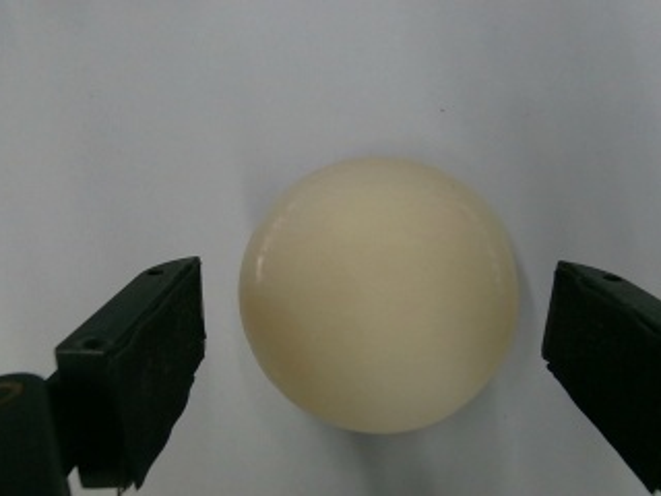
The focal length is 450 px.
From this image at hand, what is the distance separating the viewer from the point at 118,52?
142mm

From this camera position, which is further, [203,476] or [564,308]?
[203,476]

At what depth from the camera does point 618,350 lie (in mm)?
72

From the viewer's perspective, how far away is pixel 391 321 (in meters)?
0.098

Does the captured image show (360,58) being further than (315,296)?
Yes

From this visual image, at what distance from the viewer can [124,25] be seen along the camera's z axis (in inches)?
5.57

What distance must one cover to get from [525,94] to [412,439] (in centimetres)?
10.8

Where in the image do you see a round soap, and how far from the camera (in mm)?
[379,290], 98 mm

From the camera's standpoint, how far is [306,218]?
10.3 centimetres

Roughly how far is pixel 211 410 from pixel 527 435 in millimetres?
95

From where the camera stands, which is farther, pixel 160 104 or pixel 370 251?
pixel 160 104

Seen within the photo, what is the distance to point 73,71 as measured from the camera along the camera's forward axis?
0.468 feet

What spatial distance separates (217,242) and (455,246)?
7.4 cm

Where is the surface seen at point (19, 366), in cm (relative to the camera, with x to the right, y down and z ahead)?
(-10.0, 3.8, 14.3)

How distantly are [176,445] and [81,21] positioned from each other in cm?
13.8

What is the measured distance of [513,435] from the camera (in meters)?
0.132

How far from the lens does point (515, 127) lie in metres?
0.132

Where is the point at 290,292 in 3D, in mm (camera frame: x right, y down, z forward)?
(-9, 10, 101)
